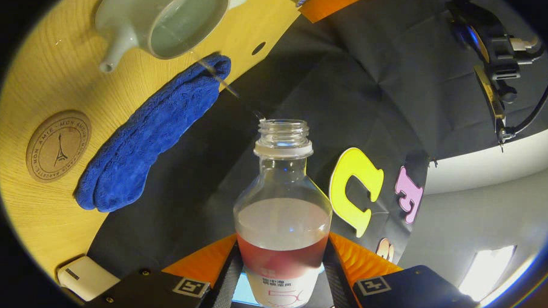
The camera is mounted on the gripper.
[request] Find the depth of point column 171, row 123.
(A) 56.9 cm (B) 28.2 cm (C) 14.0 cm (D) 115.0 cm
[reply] (B) 28.2 cm
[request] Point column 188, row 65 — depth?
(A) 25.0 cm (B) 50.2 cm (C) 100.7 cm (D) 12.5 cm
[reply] (A) 25.0 cm
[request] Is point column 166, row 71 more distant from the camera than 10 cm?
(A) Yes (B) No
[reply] (A) Yes
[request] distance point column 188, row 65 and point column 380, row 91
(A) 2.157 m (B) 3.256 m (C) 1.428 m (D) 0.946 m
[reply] (D) 0.946 m
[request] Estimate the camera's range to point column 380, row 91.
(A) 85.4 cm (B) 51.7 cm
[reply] (A) 85.4 cm
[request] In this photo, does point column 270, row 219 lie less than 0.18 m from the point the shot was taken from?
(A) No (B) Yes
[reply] (B) Yes
